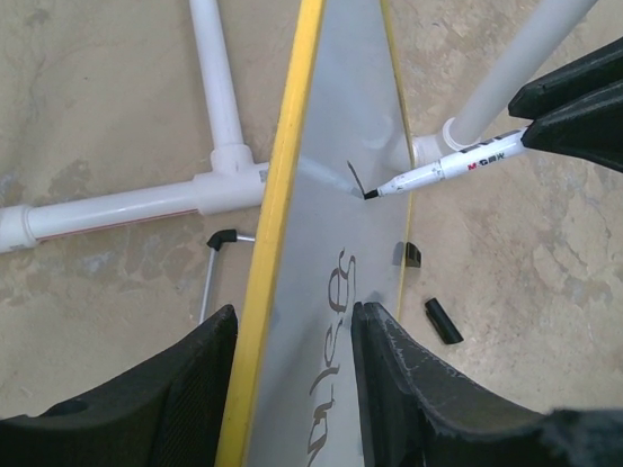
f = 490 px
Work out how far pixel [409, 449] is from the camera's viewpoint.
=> Its depth is about 8.1 centimetres.
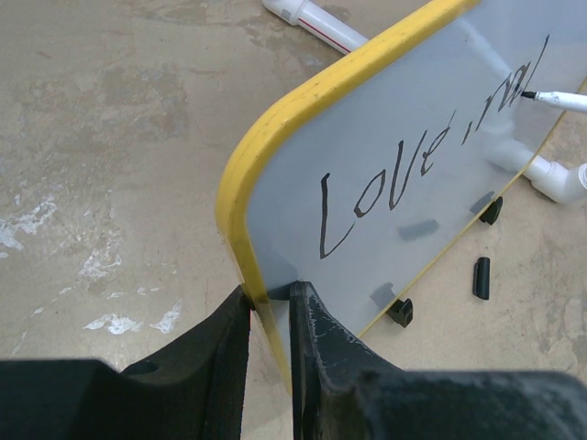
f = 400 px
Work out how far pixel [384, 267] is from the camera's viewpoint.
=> Its depth is about 22.9 centimetres.
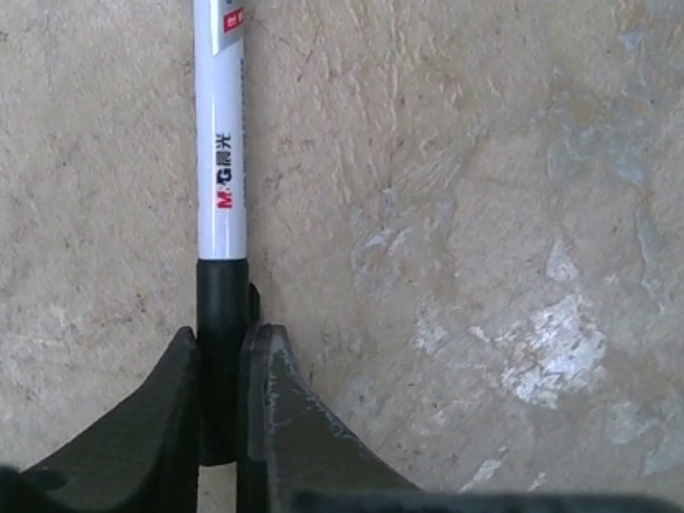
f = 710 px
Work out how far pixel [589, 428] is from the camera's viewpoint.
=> Its depth is about 16.2 centimetres.
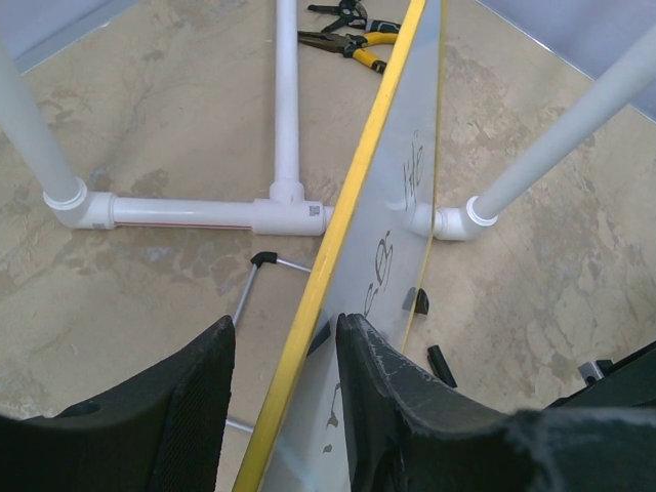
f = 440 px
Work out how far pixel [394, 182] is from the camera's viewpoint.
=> Its depth is about 19.4 centimetres.
